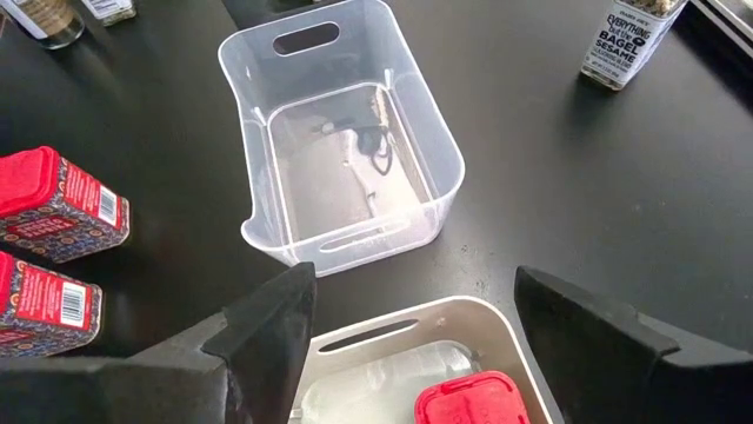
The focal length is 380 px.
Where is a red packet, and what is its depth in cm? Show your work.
Location: (478, 399)
Edge pixels: (418, 396), (521, 396)
Size in pixels = 521 − 418 = 103 px
Physical size ≈ 4.7 cm
Depth = focal length × physical size / size in pixels = 380 × 4.7 / 103 = 17.3 cm
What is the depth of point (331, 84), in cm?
37.6
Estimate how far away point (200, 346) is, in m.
0.060
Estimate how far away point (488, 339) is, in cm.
21.9
